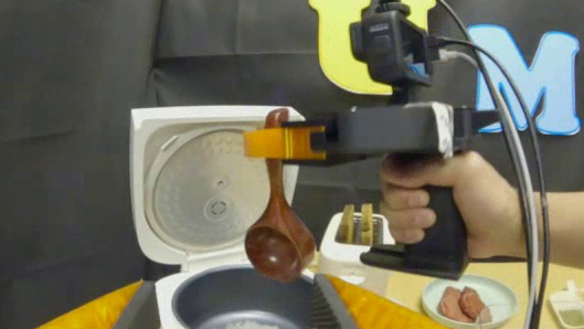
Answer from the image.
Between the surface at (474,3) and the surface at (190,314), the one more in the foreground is the surface at (190,314).
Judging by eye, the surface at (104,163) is 89.5 centimetres from the camera.
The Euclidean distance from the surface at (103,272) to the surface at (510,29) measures 142.8 centimetres.
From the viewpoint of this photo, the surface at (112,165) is 92.2 centimetres away.
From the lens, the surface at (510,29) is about 78.6 centimetres away.
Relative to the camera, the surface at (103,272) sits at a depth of 90.6 centimetres.
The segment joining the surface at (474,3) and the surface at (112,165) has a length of 117.7 centimetres.
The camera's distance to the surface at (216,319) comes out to 52.1 centimetres.
